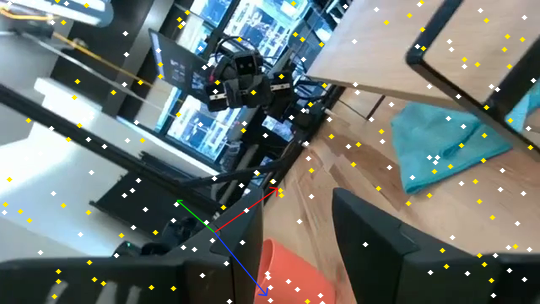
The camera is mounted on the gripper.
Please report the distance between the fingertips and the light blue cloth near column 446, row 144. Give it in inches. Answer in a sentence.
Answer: The light blue cloth near column 446, row 144 lies roughly 10.5 inches from the fingertips.
